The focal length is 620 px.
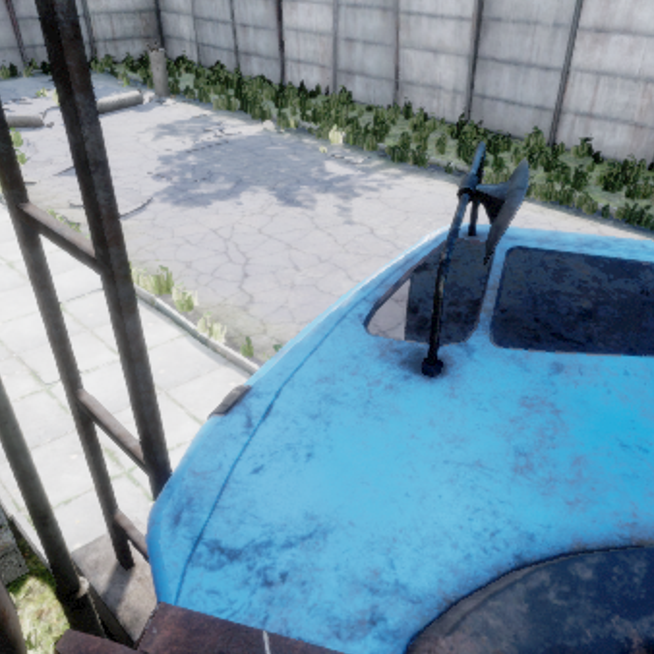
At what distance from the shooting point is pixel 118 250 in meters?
2.46

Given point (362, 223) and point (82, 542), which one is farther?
point (362, 223)

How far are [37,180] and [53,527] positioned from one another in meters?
13.2

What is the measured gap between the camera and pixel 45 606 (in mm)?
4843

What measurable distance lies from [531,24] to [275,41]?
423 inches

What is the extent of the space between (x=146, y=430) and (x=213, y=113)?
19591mm

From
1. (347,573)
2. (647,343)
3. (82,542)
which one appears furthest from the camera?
(82,542)

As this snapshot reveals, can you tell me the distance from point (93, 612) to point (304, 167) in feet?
43.9

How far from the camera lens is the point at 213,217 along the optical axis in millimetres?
12683

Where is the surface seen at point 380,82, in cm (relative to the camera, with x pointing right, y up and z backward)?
(179, 783, -2146)

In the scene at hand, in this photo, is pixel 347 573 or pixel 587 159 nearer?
pixel 347 573

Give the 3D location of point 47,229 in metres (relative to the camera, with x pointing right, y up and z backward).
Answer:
(-1.24, 0.41, -2.89)

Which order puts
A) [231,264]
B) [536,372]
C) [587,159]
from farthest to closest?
1. [587,159]
2. [231,264]
3. [536,372]

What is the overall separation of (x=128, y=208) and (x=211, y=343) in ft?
19.8

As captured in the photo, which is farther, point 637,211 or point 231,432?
point 637,211

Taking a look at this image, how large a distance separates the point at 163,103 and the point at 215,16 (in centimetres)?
702

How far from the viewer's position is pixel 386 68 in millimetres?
21102

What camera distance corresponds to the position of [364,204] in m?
13.4

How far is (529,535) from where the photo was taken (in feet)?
5.29

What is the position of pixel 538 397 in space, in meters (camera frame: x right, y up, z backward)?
(0.70, -0.24, -2.01)

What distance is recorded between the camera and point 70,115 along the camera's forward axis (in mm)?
2247

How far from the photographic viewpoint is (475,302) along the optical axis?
3366mm

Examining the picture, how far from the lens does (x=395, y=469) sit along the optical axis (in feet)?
5.96
